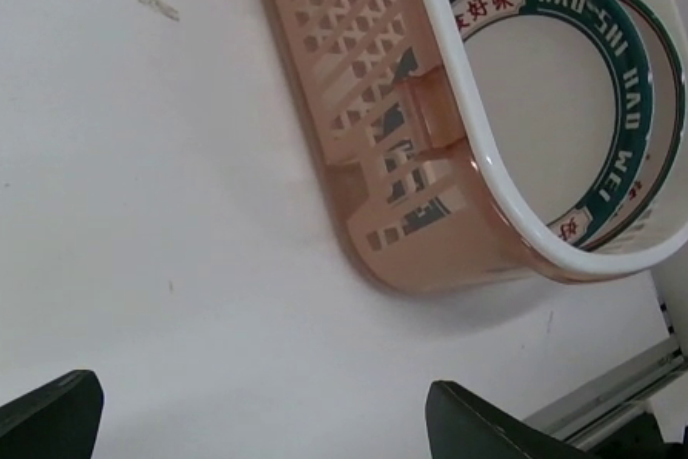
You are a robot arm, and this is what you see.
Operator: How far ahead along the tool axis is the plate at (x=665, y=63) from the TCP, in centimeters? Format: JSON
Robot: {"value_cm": 26.9}
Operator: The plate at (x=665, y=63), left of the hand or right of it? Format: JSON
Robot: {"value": "right"}
